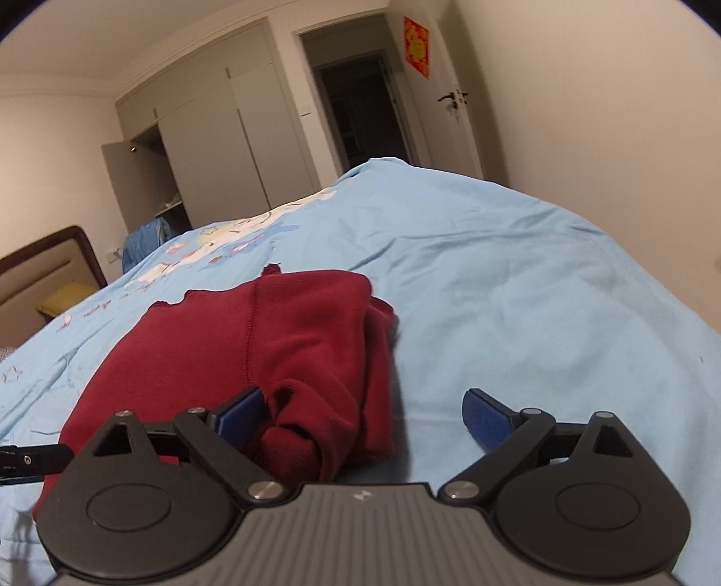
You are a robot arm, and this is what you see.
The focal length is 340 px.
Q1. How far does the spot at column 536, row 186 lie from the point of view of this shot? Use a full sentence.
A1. The depth of the spot at column 536, row 186 is 1.83 metres.

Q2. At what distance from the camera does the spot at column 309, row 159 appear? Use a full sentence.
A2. From the lens, the spot at column 309, row 159 is about 2.61 metres away.

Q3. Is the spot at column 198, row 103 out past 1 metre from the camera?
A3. Yes.

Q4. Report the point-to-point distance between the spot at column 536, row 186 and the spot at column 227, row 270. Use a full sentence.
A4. Measured in 3D, the distance from the spot at column 536, row 186 to the spot at column 227, row 270 is 1.97 metres.

